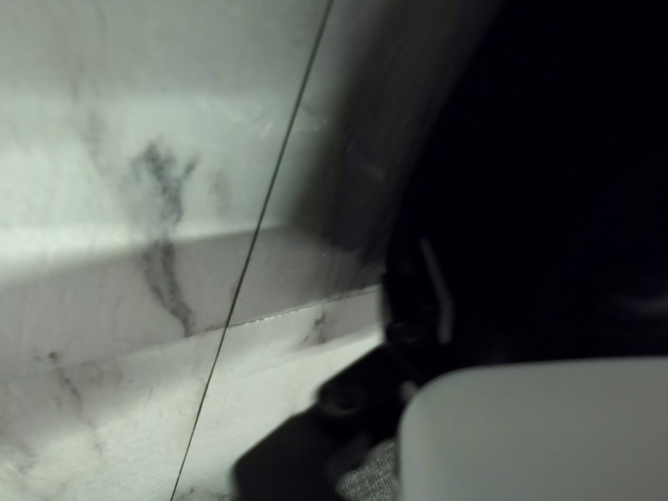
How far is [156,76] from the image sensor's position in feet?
0.289

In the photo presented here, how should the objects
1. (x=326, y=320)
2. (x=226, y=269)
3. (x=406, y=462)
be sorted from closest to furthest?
(x=406, y=462) → (x=226, y=269) → (x=326, y=320)

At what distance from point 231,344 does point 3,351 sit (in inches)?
2.67

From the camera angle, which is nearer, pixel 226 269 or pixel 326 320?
pixel 226 269

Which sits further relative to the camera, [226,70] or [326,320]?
[326,320]

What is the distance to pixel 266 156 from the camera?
11.5 centimetres

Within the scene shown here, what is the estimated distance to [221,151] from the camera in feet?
0.353

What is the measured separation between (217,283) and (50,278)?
0.143ft

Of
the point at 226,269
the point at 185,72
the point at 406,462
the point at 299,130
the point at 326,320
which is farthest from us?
the point at 326,320

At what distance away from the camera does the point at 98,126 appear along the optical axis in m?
0.089

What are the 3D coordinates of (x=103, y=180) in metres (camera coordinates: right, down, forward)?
(-0.046, -0.014, 0.097)

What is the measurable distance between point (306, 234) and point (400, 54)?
0.057 meters

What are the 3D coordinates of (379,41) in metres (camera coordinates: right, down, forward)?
(0.010, -0.046, 0.109)

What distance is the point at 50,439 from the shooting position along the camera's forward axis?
0.492 ft

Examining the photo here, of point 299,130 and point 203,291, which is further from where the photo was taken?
point 203,291

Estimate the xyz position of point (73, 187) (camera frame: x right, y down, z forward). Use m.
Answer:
(-0.050, -0.012, 0.095)

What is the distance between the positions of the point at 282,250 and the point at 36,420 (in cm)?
8.5

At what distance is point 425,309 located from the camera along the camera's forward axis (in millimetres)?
115

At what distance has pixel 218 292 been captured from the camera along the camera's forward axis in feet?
0.467

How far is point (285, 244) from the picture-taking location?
0.143 m

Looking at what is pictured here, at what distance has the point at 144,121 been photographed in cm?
9.3

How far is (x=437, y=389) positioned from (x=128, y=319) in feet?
0.290

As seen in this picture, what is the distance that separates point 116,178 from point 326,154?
51mm
